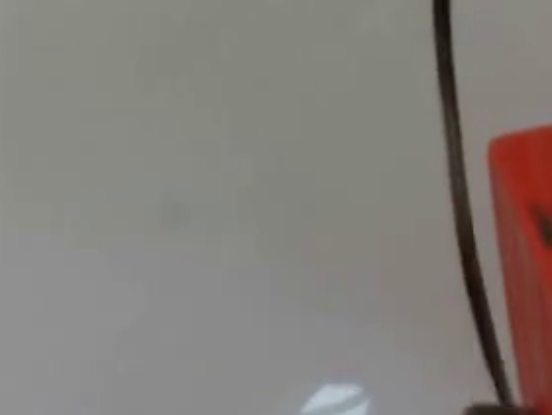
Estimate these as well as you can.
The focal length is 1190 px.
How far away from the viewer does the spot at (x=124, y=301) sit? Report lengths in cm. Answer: The camera is 15 centimetres from the spot at (x=124, y=301).
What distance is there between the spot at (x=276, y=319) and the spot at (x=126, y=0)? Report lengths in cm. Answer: approx 4 centimetres
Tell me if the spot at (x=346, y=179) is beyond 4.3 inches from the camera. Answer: yes
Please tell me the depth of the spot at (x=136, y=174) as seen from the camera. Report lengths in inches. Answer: Maybe 6 inches.
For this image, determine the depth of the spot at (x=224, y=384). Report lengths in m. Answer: Around 0.15 metres.
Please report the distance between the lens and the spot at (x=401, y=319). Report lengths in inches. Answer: Estimated at 6 inches.
